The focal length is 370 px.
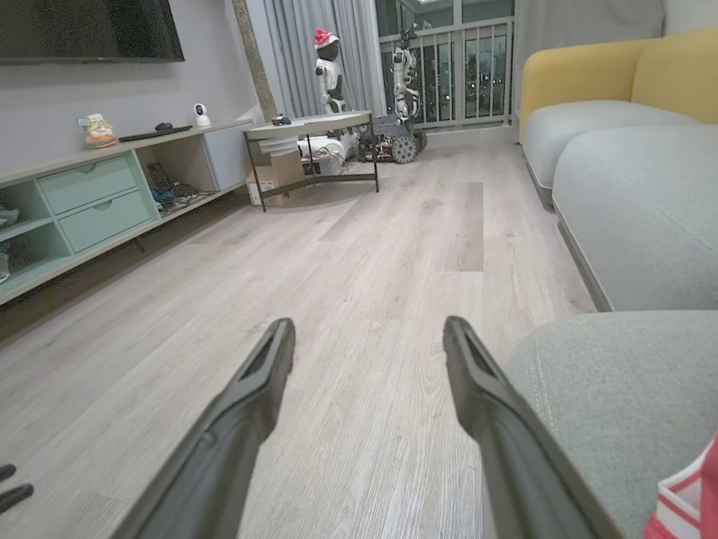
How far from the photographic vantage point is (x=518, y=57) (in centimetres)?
301.5

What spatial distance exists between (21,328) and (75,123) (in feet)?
3.148

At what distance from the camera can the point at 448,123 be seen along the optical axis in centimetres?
362.5

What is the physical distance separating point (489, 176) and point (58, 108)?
7.367 feet

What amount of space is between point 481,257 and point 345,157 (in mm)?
2153

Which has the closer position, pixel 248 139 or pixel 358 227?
pixel 358 227

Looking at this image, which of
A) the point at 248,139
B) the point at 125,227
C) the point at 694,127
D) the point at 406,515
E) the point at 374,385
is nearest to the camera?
the point at 406,515

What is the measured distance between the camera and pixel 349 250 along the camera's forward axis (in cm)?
155.5

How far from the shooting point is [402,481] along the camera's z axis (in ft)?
2.048

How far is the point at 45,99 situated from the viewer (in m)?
1.604

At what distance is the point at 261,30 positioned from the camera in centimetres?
290.7

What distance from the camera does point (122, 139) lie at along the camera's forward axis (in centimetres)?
191.9

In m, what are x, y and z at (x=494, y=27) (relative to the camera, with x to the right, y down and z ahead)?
(1.161, -2.065, 3.156)

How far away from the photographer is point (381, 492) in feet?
2.009

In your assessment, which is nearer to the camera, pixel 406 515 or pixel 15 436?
pixel 406 515

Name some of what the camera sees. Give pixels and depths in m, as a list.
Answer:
- sofa seat (605,382): 0.305 m

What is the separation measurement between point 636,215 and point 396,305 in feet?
2.052

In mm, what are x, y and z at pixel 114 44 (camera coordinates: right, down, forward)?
(-1195, -1099, 1823)
